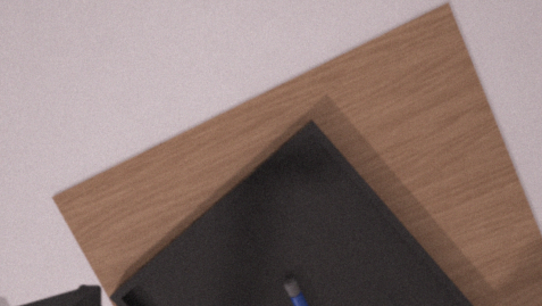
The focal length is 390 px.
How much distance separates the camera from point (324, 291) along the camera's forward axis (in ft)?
0.927

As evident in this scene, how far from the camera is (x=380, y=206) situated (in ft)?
0.870

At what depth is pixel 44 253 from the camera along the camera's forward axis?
27.8cm

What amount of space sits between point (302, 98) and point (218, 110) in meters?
0.057

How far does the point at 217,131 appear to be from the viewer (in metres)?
0.267

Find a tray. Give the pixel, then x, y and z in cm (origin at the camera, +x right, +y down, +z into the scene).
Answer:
(275, 242), at (0.3, 6.3, 27.6)

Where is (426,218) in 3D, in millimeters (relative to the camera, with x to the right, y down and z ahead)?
(107, 46, 280)

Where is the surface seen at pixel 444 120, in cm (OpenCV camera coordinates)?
(11.5, -2.2, 27.0)

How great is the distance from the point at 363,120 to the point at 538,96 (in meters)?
0.114

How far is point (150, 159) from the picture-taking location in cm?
26.8

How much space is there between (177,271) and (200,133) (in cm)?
10.0

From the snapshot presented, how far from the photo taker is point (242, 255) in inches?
10.91

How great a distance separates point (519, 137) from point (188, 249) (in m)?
0.238

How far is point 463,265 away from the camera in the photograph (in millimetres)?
285

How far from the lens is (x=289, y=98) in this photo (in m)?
0.265
